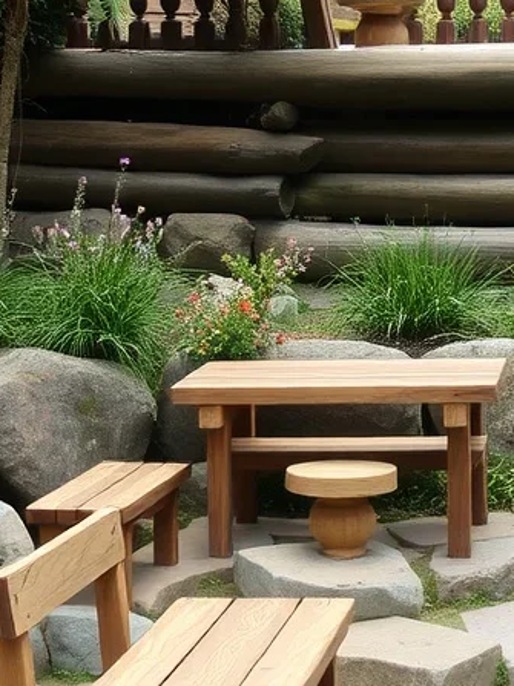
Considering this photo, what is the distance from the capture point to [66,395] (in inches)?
260

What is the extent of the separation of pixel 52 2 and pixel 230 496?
4211 mm

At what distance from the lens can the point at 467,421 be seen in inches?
240

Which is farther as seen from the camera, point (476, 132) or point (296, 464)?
point (476, 132)

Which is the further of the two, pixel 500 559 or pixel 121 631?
pixel 500 559

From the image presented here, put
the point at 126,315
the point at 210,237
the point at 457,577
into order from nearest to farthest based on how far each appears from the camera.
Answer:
the point at 457,577 → the point at 126,315 → the point at 210,237

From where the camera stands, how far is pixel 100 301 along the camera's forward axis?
712cm

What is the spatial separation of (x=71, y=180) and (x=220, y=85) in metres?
1.02

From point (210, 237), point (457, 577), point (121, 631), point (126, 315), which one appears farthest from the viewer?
point (210, 237)

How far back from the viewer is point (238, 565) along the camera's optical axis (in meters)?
6.04

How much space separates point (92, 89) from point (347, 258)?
197cm

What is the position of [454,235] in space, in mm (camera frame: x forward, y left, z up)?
(8632, -1028, 557)

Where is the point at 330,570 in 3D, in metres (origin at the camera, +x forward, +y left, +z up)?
(5.89, -0.26, -0.81)

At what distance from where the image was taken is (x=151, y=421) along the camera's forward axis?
6.98 metres

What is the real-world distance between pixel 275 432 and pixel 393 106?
2830 millimetres

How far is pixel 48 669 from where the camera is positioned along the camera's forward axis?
5.56m

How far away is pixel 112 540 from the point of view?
178 inches

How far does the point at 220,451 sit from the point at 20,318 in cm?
161

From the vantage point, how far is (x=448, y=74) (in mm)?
8964

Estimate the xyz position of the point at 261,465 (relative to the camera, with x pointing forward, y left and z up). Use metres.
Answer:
(6.56, -0.02, -0.49)

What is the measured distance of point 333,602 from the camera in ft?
15.1

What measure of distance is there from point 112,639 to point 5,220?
3950 millimetres
